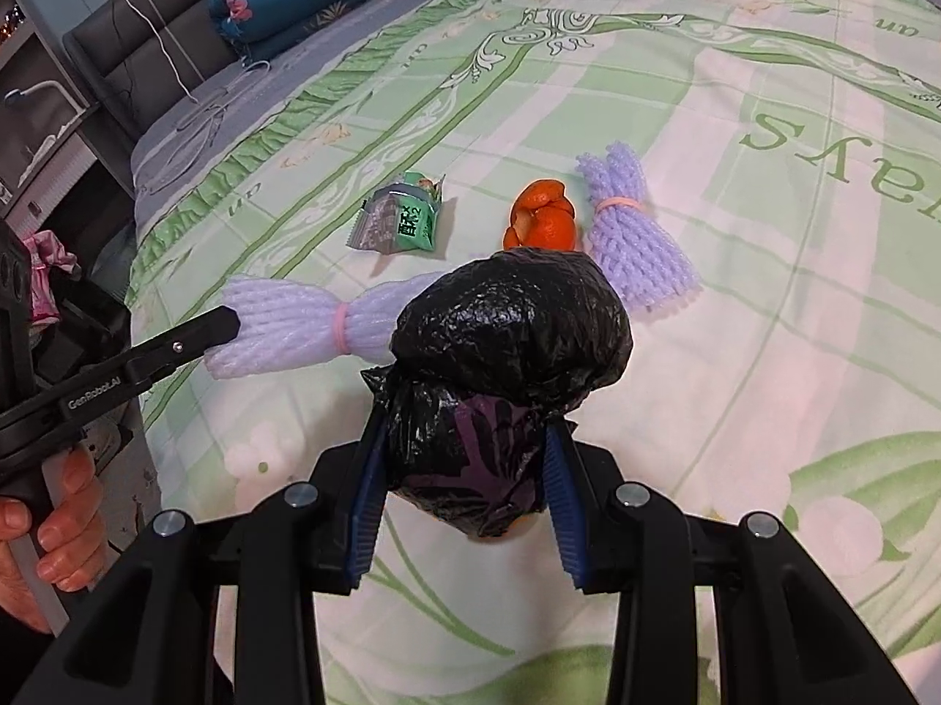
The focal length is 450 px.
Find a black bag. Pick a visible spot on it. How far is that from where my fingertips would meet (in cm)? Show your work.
Where the fingertips would meet: pixel (471, 418), depth ≈ 12.9 cm
Black bag: pixel (514, 335), depth ≈ 10.0 cm
Forward = object depth - fingertip depth = 10.0 - 12.9 = -2.9 cm
Right of the fingertips ≈ 0.9 cm
Down from the fingertips ≈ -2.7 cm
Straight-line distance = √(forward² + right² + down²) = √((-2.9)² + 0.9² + (-2.7)²) = 4.1 cm
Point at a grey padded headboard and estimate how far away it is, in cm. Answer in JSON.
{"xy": [120, 61], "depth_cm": 117.9}
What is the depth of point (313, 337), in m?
0.210
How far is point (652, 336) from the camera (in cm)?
24.2
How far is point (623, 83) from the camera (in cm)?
40.2
